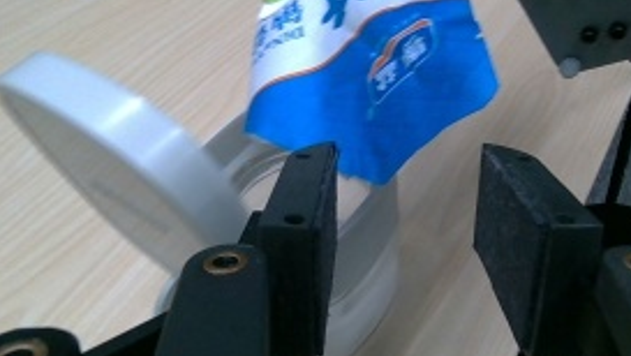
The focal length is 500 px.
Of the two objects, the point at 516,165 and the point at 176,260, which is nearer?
the point at 516,165

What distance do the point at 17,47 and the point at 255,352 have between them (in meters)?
0.507

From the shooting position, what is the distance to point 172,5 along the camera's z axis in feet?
1.629

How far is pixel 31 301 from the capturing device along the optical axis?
296 mm

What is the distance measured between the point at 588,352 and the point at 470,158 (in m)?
0.257

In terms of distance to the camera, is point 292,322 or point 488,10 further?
point 488,10

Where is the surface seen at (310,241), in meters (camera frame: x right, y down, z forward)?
(-0.001, 0.010, 0.081)

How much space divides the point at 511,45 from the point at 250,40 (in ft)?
0.720

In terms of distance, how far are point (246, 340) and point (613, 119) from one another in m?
0.349

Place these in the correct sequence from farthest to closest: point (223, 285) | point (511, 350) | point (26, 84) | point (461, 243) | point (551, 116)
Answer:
point (551, 116) → point (461, 243) → point (511, 350) → point (26, 84) → point (223, 285)

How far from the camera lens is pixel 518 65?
0.377m

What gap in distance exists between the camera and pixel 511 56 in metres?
0.386

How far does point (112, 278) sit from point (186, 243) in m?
0.194

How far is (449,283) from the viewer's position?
26.5 centimetres

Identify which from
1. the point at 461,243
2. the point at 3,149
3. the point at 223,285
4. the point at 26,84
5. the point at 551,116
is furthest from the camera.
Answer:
the point at 3,149

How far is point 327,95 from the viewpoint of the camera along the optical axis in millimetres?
165

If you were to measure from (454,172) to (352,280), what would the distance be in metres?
0.148

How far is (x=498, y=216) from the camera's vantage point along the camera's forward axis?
0.098 meters

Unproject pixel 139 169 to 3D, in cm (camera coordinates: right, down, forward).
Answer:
(-3.5, -0.2, 10.5)

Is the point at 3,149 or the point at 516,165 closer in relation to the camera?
the point at 516,165

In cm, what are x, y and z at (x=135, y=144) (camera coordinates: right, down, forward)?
(-3.6, -0.7, 10.6)

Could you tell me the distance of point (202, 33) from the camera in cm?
45.7

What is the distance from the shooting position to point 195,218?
11.0 centimetres
